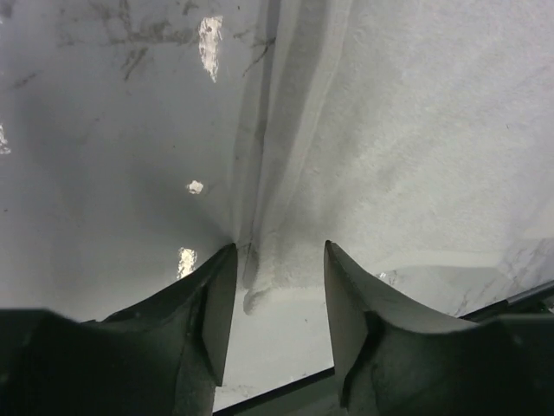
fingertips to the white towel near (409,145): 8 cm.
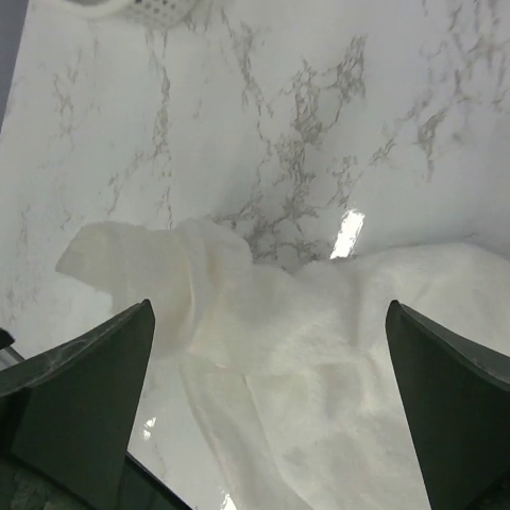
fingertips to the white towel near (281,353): 16 cm.
